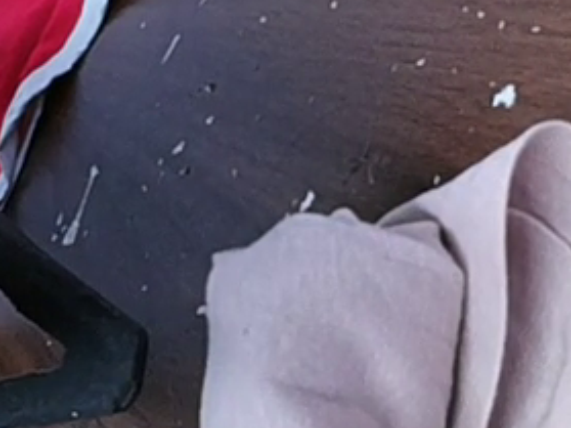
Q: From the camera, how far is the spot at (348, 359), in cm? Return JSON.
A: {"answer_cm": 9.1}
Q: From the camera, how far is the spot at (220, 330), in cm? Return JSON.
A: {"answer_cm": 10.0}
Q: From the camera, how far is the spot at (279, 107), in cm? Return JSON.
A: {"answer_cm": 16.9}
